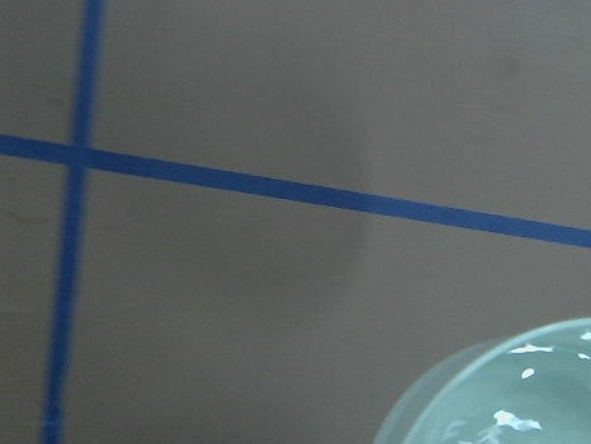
**Question:** I want to know how far point <103, 85> is from the camera. Tell me briefly.
**Answer:** Looks like 32.4 cm.

**Question:** What's the distance between point <194, 262> and point <103, 85>? Tell me briefly.
**Answer:** Straight line: 10.6 cm.

**Question:** How long would a straight line from point <203, 113> to point <132, 13> be? Answer in a sentence.
**Answer:** That's roughly 6.5 cm.

**Question:** How much distance separates the camera from point <154, 199>? Tell me briefly.
**Answer:** Somewhere near 32.6 cm.

**Question:** Point <194, 262> is how far from the camera? Tell me briefly.
**Answer:** Around 32.7 cm.

**Question:** Distance between point <310, 249> and point <587, 114> please
Tell me briefly.
**Answer:** About 17.8 cm.

**Question:** What is the distance between the camera and point <587, 114>? Tell me briefly.
**Answer:** 33.7 cm or so.

